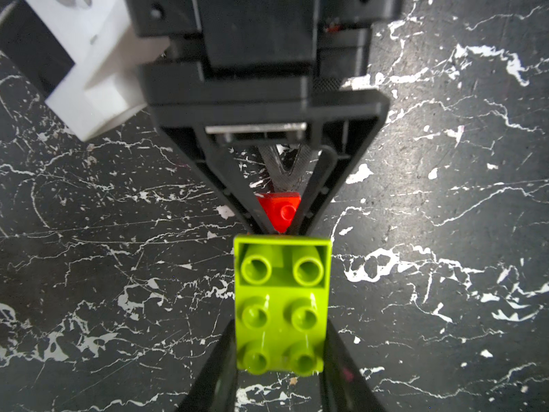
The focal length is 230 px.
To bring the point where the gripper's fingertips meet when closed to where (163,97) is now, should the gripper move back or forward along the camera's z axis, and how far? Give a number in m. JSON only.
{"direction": "back", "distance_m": 0.030}

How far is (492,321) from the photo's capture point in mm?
187

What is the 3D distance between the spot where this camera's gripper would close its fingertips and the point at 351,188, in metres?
0.11

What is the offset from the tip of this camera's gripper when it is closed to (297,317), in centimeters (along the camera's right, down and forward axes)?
(0.5, -1.2, -1.4)

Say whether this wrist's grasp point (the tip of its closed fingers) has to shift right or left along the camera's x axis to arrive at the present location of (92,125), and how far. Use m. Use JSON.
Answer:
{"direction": "left", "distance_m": 0.077}

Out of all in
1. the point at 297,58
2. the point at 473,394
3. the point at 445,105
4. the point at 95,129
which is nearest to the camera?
the point at 297,58

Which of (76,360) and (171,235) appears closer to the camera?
(171,235)

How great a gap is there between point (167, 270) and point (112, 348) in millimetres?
89

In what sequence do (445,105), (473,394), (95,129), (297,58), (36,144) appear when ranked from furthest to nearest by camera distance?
(473,394)
(36,144)
(445,105)
(95,129)
(297,58)

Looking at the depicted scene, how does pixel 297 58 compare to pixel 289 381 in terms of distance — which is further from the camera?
pixel 289 381

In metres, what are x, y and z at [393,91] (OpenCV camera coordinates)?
(0.083, -0.075, 0.157)

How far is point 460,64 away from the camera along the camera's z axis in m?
0.15

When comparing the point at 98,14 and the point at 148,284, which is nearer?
the point at 98,14

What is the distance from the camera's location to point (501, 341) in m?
0.19

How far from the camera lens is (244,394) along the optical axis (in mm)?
70

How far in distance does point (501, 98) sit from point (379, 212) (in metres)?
0.11

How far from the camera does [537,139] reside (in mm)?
159

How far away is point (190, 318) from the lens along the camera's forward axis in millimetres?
198

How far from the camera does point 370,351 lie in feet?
0.65

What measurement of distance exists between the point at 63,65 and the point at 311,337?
0.12 m

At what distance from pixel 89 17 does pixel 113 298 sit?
0.20m

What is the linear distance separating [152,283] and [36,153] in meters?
0.13

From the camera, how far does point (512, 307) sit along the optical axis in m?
0.18

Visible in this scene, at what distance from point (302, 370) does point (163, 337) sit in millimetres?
169

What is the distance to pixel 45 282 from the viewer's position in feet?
0.65

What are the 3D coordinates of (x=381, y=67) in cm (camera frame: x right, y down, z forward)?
(7.4, -8.9, 15.5)

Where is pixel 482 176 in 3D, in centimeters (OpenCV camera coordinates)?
(15.4, -2.0, 16.5)
